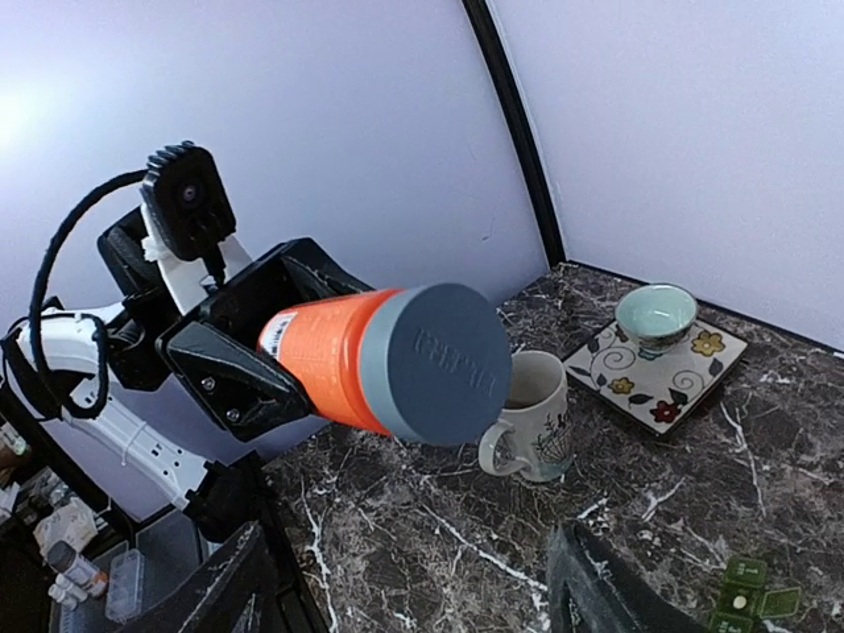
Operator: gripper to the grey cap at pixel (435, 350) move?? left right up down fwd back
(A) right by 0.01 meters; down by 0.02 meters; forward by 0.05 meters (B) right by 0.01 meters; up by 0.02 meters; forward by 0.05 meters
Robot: B
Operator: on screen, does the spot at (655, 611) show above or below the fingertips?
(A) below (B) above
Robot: A
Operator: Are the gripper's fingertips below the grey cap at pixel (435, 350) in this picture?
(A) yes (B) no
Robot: A
